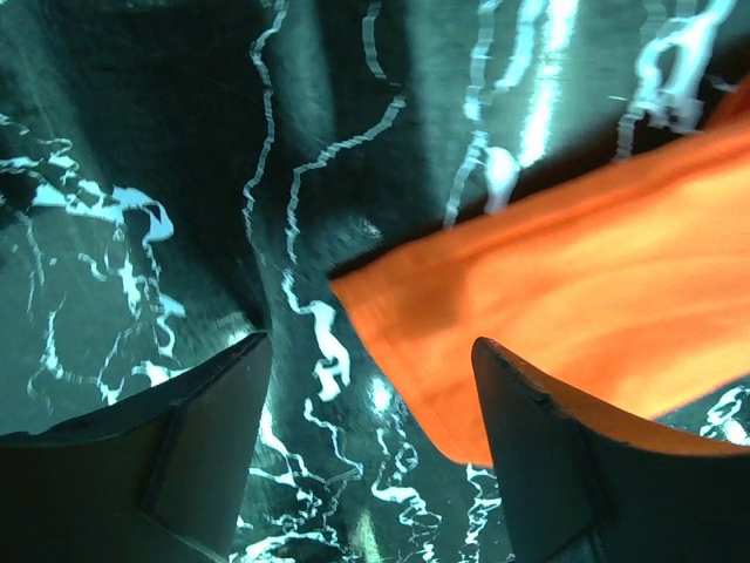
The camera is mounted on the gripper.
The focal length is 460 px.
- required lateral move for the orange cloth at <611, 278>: right
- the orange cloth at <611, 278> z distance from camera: 15.4 centimeters
